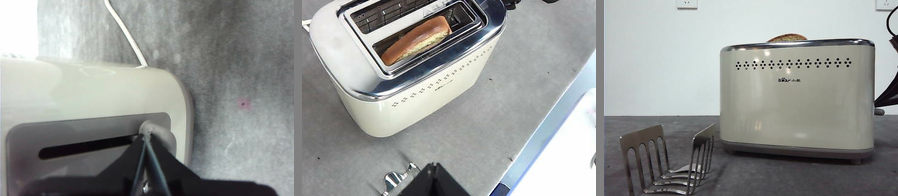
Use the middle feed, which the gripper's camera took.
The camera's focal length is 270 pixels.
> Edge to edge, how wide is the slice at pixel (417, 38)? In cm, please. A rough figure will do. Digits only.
3
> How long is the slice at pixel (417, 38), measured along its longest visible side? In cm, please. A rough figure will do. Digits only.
9
